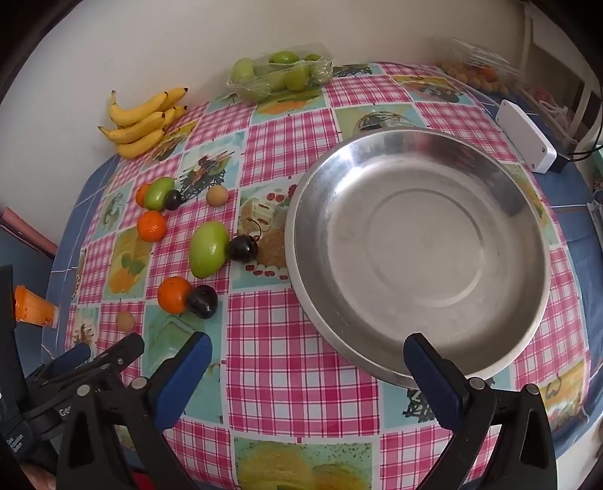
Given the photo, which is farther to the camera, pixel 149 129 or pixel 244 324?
pixel 149 129

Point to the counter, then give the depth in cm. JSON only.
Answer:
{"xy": [302, 339], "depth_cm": 17.7}

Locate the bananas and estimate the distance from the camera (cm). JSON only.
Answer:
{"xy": [145, 123], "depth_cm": 32.6}

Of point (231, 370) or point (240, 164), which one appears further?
point (240, 164)

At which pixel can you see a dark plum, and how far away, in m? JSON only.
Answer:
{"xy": [243, 247], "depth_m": 0.194}

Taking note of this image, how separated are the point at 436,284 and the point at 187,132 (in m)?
0.473

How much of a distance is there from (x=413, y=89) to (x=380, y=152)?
0.207m

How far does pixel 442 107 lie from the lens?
23.8 cm

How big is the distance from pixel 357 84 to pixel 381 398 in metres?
0.437

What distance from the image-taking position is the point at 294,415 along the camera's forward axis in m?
0.153

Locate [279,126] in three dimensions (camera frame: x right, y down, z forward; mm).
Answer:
(-38, -195, 282)

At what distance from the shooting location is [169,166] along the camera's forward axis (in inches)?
12.47

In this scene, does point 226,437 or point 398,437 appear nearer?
point 398,437

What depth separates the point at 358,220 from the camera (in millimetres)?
202

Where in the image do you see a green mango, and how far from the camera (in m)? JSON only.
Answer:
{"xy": [209, 249], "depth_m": 0.190}

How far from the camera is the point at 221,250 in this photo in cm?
19.6

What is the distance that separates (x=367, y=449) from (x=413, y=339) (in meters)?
0.110

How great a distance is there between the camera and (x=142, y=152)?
1.226 feet

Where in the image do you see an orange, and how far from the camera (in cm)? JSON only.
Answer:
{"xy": [174, 300], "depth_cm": 18.7}

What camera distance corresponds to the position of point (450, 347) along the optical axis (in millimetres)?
145

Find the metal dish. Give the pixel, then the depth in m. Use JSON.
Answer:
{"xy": [417, 245], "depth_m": 0.183}

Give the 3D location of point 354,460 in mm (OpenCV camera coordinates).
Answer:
(37, 149, 127)

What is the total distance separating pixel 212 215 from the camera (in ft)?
0.813
